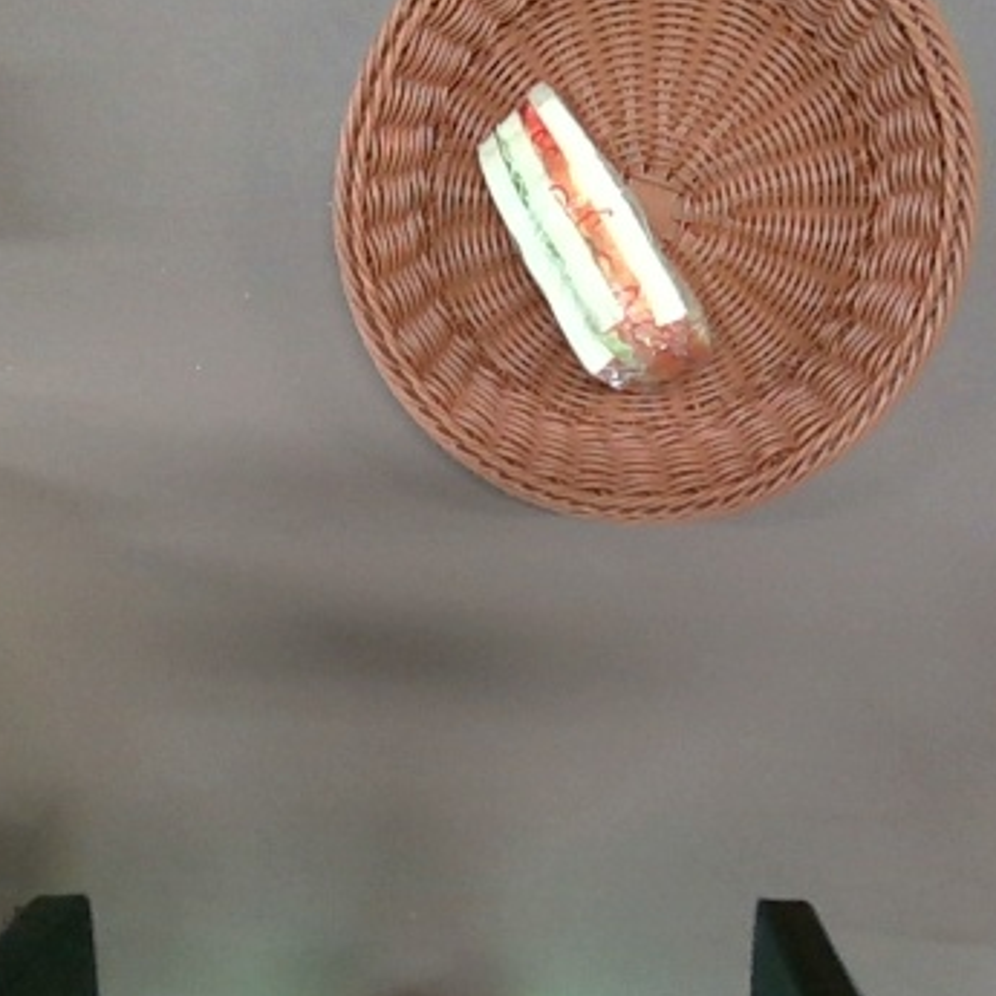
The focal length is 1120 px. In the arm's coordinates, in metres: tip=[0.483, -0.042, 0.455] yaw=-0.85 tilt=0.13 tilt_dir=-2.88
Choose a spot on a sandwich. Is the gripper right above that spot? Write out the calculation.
Sandwich: pixel (587, 235)
Spot straight below the gripper: (535, 424)
Gap right in the image ≈ 0.025 m
Gap up in the image ≈ 0.094 m
Image right, in the arm's axes = (cos(yaw), sin(yaw)) = (cos(-0.85), sin(-0.85)) = (0.660, -0.751)
Image up, in the arm's axes = (-sin(yaw), cos(yaw)) = (0.751, 0.660)
Move = gap right × image right + gap up × image up = 0.025 × (0.660, -0.751) + 0.094 × (0.751, 0.660) = (0.087, 0.043) m
New position = tip + move = (0.483, -0.042) + (0.087, 0.043) = (0.570, 0.001) m
Distance to move = √(0.087² + 0.043²) = 0.097 m
Lined up (within 0.02 m)? 0.097 ≥ 0.02, so no
